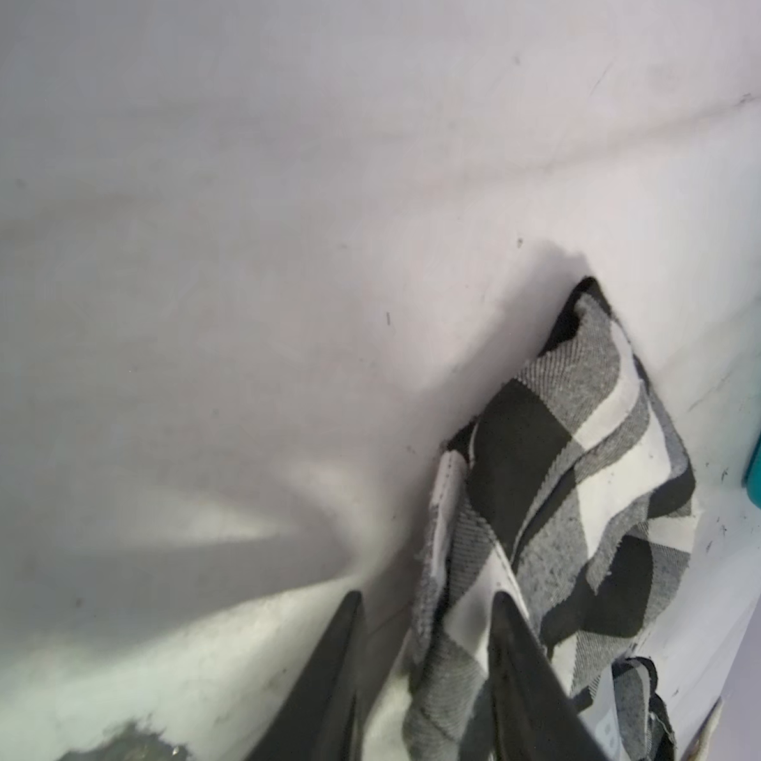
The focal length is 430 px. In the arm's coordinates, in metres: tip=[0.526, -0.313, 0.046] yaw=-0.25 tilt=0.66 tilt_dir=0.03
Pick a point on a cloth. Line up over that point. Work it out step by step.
Cloth: at (560, 519)
Where the gripper would land: (431, 620)
Offset right in the image ≈ 0.040 m
Offset up in the image ≈ 0.008 m
Image right, in the arm's axes = (cos(yaw), sin(yaw)) = (cos(-0.25), sin(-0.25)) = (0.969, -0.247)
Image up, in the arm's axes = (-sin(yaw), cos(yaw)) = (0.247, 0.969)
Move = offset right × image right + offset up × image up = 0.040 × (0.969, -0.247) + 0.008 × (0.247, 0.969) = (0.041, -0.002) m
New position = tip + move = (0.526, -0.313) + (0.041, -0.002) = (0.567, -0.315) m
Length of the move = √(0.041² + (-0.002)²) = 0.041 m
Lined up already (within 0.02 m)? 0.041 ≥ 0.02, so no
